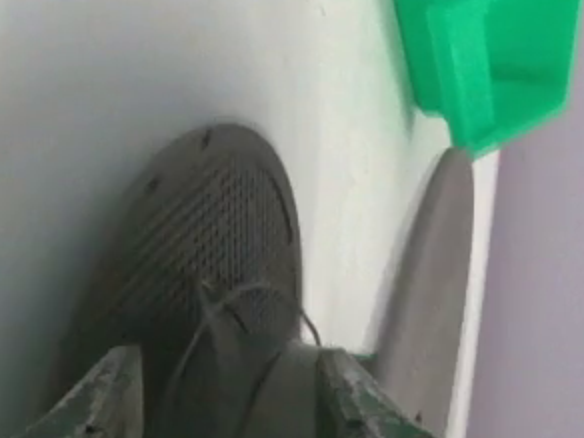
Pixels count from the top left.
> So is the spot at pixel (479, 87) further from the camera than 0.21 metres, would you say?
Yep.
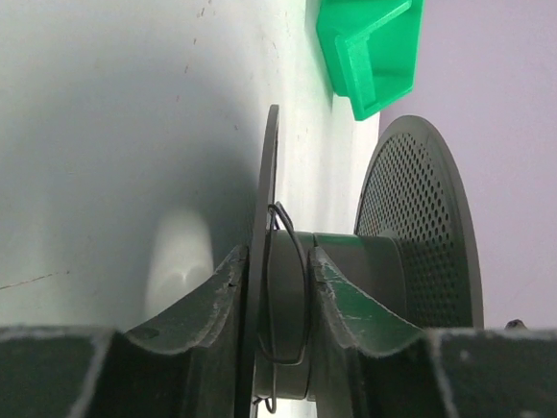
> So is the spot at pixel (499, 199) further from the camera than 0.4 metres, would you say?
Yep.
